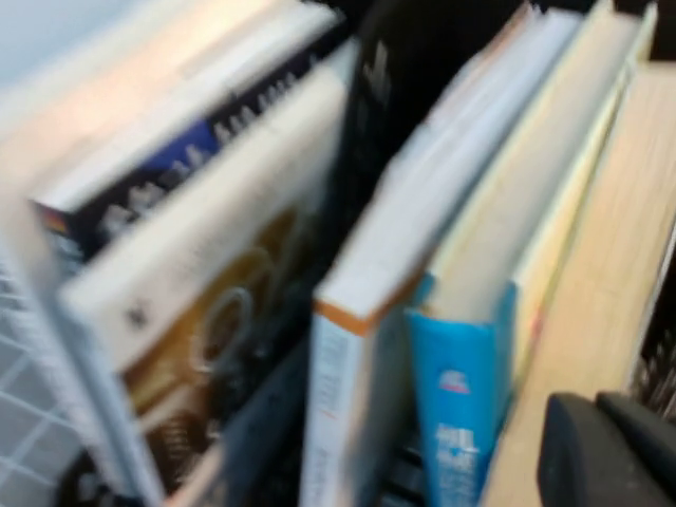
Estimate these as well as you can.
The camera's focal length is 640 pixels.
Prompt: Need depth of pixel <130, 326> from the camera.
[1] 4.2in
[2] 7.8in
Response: [2]

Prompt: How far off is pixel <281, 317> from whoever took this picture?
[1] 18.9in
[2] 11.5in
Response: [2]

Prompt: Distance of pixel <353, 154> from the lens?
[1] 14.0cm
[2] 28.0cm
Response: [2]

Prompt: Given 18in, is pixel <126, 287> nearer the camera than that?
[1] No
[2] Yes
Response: [2]

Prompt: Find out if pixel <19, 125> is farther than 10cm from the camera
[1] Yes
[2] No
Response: [1]

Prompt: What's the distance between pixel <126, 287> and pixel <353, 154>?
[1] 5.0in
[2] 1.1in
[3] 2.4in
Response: [1]

